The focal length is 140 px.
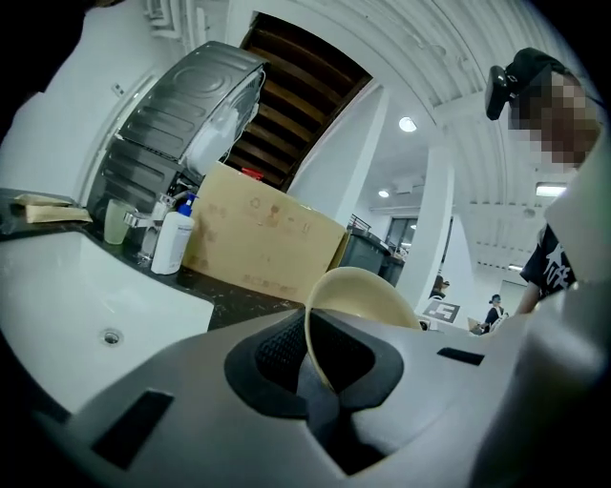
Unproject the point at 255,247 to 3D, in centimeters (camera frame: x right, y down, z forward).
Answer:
(-15.8, 2.0, 43.9)

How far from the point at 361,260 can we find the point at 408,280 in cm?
48.4

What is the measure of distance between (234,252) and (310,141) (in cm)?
175.8

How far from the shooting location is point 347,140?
3.572 feet

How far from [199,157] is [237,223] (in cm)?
50.4

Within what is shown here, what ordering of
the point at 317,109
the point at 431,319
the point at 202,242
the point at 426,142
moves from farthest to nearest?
the point at 426,142 > the point at 317,109 > the point at 202,242 > the point at 431,319

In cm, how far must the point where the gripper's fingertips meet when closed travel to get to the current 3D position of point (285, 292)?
43.7

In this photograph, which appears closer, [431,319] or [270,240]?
[431,319]

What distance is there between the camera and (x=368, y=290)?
0.139m

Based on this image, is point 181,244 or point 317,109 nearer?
point 181,244

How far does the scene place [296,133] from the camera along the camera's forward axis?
1.503 m

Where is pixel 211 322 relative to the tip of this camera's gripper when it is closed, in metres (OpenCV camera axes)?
(-0.176, 0.093, 0.101)

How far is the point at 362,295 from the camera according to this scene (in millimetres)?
140

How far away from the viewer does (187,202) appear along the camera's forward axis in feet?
0.920

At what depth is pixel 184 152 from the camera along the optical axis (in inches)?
19.05

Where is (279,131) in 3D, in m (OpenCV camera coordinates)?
(-0.332, -1.382, 1.539)

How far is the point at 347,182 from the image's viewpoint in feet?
2.675

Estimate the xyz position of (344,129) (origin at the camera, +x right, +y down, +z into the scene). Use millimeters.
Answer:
(407, -1190, 1280)

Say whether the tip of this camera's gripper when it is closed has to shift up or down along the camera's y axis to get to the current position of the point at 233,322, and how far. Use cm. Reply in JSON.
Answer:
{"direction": "down", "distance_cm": 10.7}

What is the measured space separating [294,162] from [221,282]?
1941 mm

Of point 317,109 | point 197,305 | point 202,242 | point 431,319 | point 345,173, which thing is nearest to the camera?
point 431,319

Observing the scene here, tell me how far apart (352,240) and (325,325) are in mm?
1020

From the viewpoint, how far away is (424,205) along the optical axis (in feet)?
3.729

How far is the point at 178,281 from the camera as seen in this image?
26.7 centimetres

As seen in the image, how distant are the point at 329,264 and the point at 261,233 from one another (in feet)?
1.003

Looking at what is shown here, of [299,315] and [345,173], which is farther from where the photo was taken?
[345,173]

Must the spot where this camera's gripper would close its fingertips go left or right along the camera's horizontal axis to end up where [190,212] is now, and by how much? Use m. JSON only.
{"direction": "left", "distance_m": 0.285}
